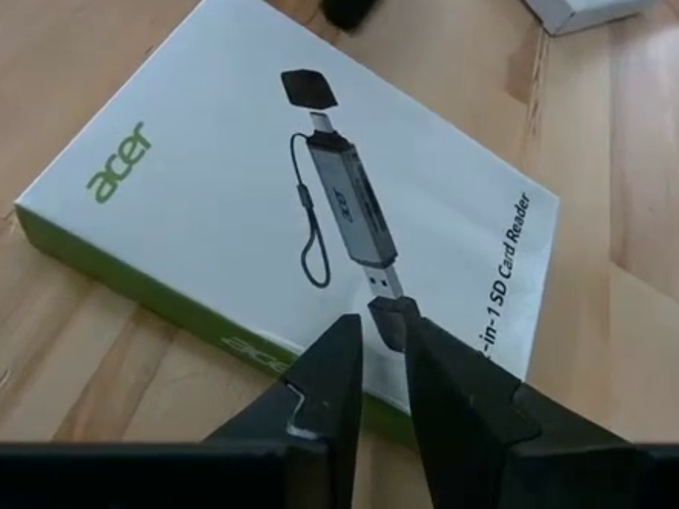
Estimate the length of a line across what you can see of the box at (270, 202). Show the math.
Physical span ≈ 10.7 cm
Edges: (111, 98), (526, 370)
Span in pixels = √((526 − 111)² + (370 − 98)²) = 496 px
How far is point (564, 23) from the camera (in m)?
0.211
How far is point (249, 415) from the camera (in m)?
0.064
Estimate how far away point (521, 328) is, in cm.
11.7
